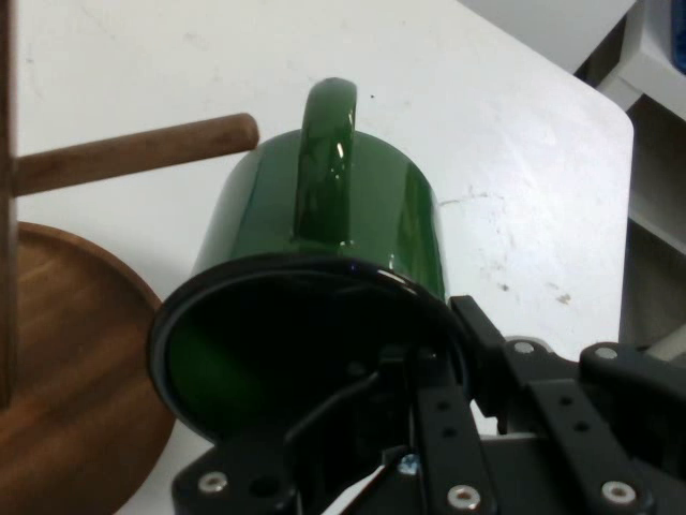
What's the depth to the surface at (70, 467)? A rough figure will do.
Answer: 25 centimeters.
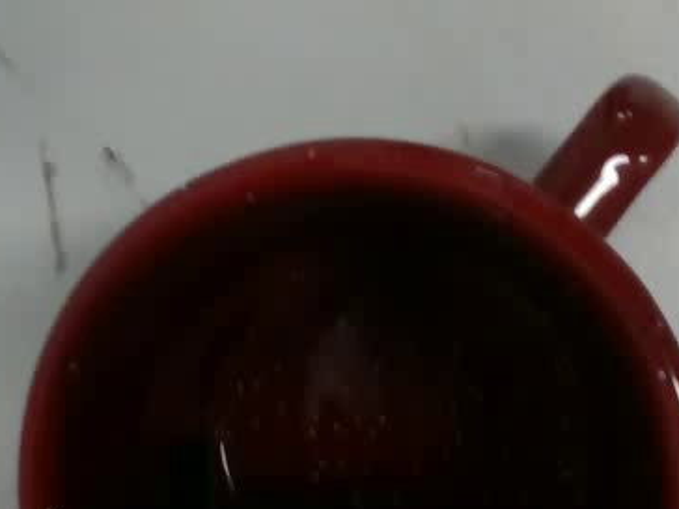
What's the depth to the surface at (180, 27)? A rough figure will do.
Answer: 25 centimeters.
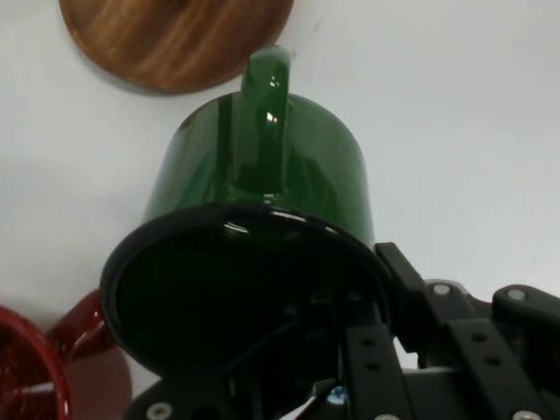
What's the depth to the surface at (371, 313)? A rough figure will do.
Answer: 14 centimeters.
